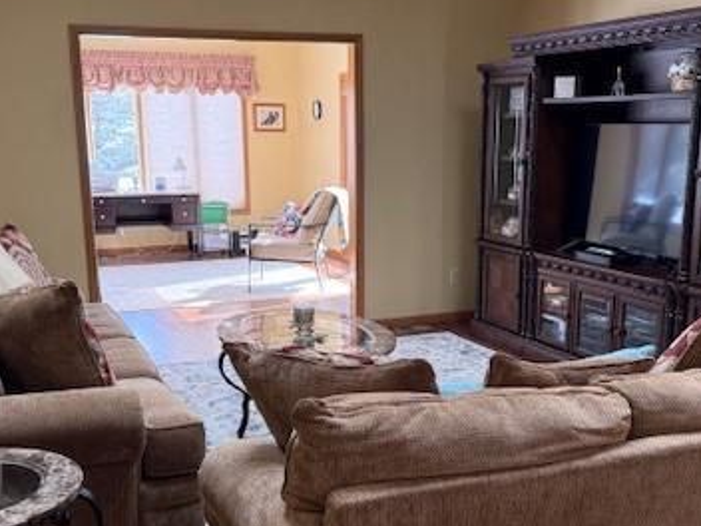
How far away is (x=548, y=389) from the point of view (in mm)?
1952

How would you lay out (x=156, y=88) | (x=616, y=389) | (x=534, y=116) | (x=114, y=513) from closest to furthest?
1. (x=616, y=389)
2. (x=114, y=513)
3. (x=534, y=116)
4. (x=156, y=88)

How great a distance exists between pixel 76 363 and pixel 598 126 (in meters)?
3.68

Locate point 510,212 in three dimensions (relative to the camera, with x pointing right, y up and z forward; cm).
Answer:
(105, 33, 578)

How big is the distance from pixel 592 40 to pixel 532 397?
3.39 m

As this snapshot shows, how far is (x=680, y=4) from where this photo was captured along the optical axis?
499cm

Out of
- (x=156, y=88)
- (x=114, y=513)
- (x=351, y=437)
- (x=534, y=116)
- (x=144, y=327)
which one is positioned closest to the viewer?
(x=351, y=437)

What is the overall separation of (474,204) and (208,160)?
185 inches

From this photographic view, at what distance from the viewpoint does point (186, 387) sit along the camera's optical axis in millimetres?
4755

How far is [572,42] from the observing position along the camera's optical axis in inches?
195

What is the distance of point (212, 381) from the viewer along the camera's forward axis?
486cm

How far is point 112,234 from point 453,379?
577 cm

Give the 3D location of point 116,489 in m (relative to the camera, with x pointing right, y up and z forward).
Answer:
(-0.71, -0.69, 2.63)

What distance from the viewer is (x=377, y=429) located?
1.68 m

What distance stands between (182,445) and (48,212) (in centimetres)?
308

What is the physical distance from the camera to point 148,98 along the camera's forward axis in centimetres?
1005

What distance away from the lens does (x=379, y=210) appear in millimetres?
6126

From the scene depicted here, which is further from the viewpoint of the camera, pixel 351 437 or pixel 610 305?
pixel 610 305

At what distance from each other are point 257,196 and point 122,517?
8001 mm

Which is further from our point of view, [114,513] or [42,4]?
[42,4]

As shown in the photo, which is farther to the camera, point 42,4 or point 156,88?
point 156,88

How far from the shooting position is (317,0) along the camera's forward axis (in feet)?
18.9

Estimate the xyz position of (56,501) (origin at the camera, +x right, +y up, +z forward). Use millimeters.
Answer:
(-668, -541, 1965)
